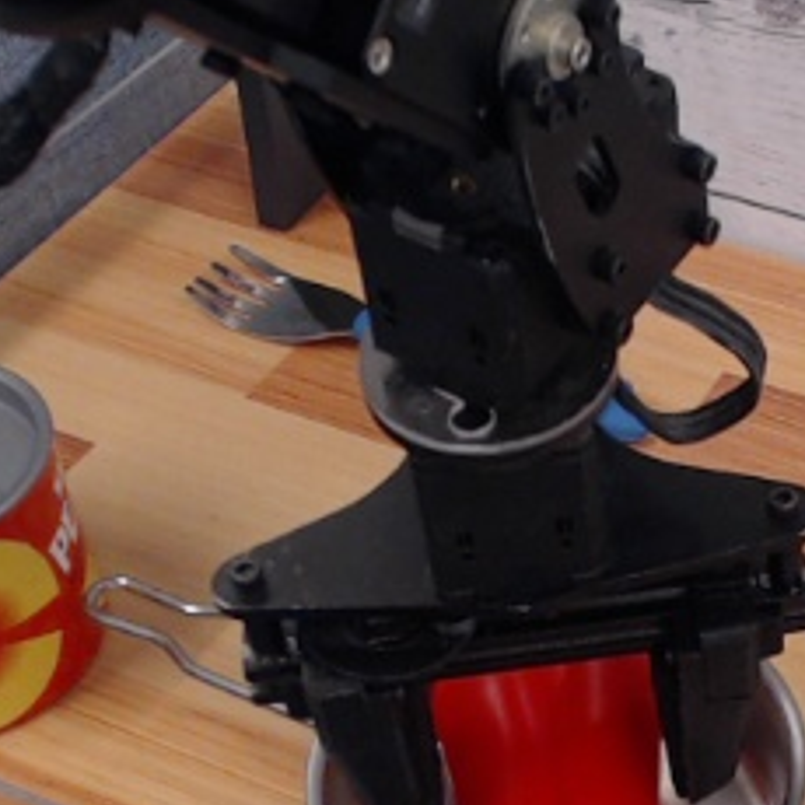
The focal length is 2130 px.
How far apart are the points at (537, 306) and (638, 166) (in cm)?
2.5
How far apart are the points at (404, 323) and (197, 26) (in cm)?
9.3
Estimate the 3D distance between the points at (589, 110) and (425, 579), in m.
0.10
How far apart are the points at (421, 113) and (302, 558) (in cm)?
12.4
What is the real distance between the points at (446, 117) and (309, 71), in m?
0.03
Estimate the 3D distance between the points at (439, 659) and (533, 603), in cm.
2.9
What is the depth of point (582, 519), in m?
0.34
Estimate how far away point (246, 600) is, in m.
0.35
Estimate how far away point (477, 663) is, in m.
0.38
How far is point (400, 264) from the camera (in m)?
0.30
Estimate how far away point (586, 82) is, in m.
0.28
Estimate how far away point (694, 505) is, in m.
0.36
